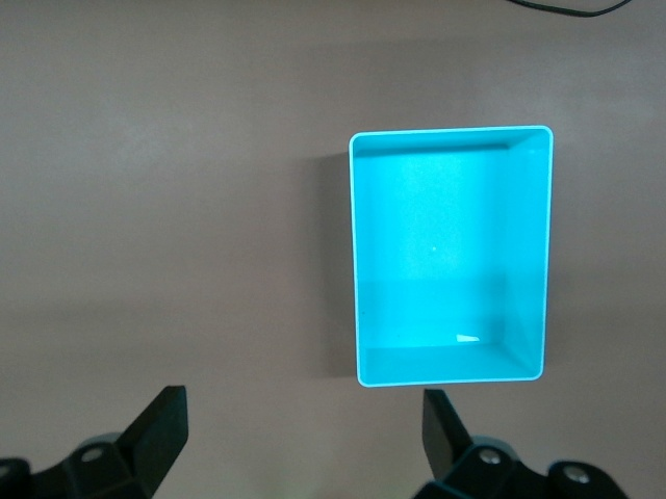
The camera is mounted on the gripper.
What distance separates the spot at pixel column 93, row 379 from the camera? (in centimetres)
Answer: 62.0 centimeters
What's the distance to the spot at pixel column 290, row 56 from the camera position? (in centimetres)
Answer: 55.1 centimeters
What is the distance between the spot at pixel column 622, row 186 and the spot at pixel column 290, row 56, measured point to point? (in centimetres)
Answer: 50.2 centimeters
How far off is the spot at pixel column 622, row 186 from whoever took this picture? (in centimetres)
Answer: 56.8 centimeters
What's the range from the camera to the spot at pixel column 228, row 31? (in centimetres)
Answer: 54.7 centimeters
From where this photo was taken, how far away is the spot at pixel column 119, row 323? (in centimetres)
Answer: 60.7 centimeters
